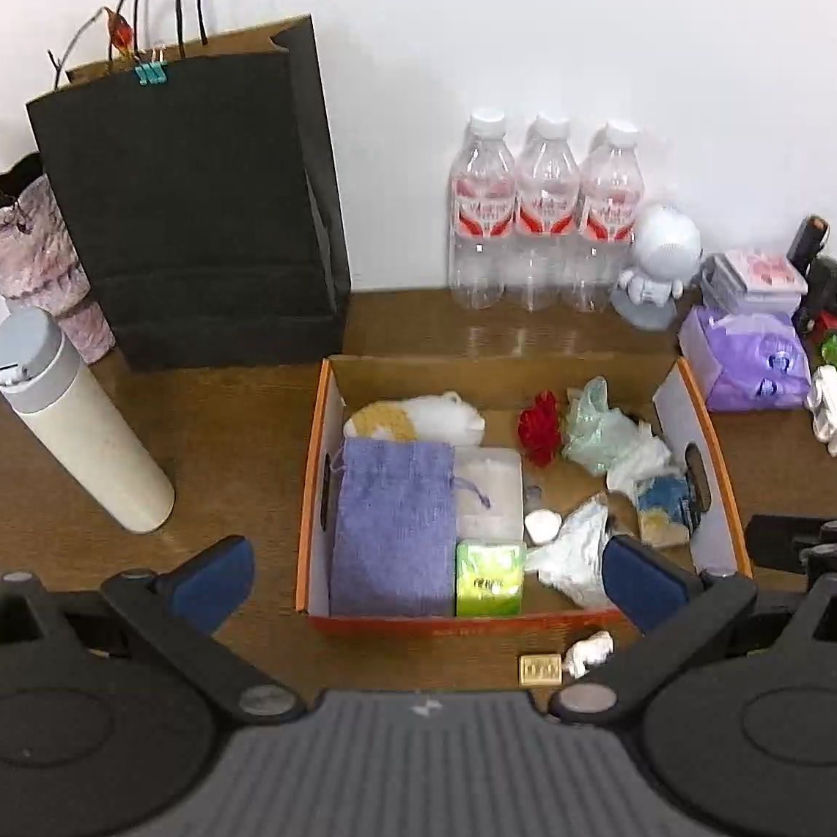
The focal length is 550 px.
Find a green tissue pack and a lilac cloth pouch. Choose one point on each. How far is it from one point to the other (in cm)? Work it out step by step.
Green tissue pack: at (490, 571), depth ≈ 38.3 cm
Lilac cloth pouch: at (393, 563), depth ≈ 38.7 cm
Offset across the image ≈ 7.1 cm
Depth offset = 38.7 − 38.3 = 0.4 cm
Distance = √(offset across the image² + depth offset²) = √(7.1² + 0.4²) = 7.1 cm
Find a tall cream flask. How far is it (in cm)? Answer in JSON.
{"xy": [42, 375], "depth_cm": 27.9}
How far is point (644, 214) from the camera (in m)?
0.525
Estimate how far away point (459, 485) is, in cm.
40.6
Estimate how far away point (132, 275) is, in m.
0.459
